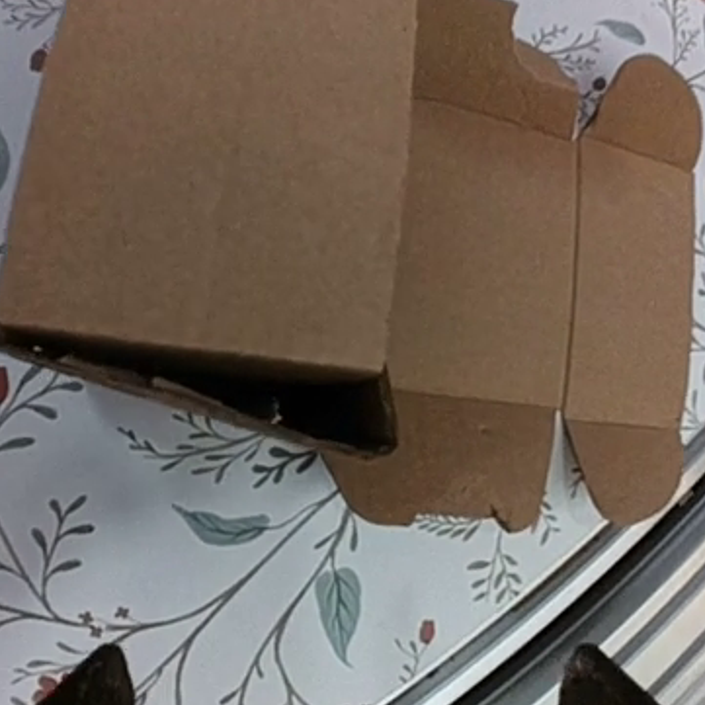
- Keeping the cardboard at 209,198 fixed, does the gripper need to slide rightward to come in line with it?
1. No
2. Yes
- 1
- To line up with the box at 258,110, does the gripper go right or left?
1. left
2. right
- 1
